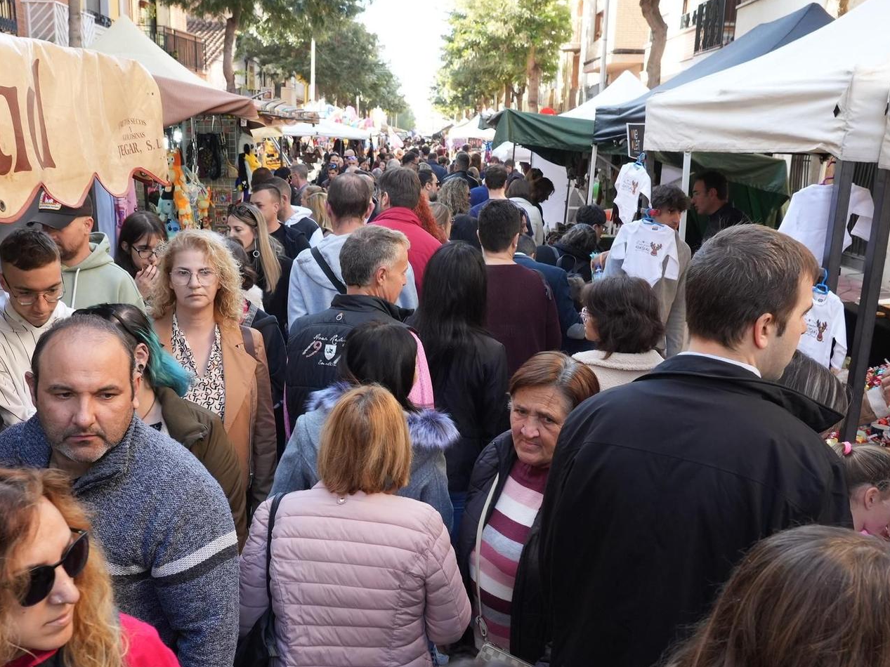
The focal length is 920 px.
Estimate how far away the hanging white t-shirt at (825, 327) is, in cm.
415.2
